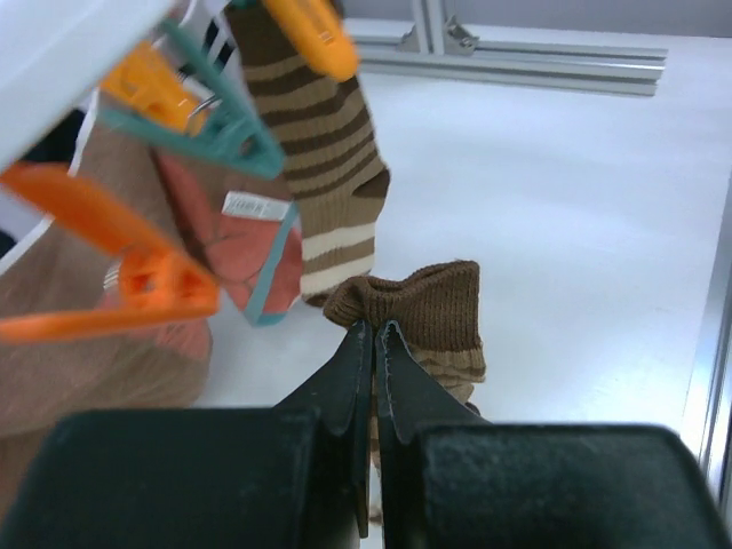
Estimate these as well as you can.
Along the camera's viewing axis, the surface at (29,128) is 7.6 cm out.
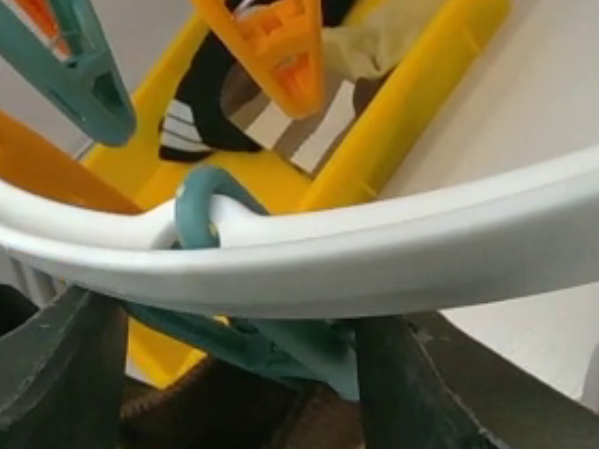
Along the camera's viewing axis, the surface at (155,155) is 72.5 cm out.
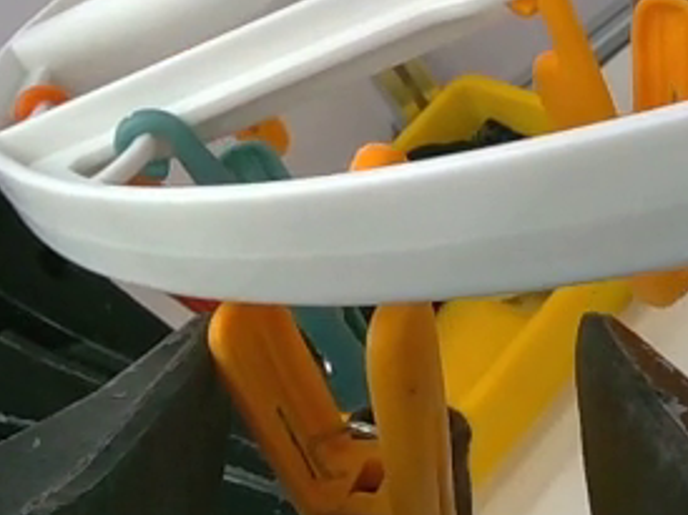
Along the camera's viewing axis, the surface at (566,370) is 60.2 cm out.
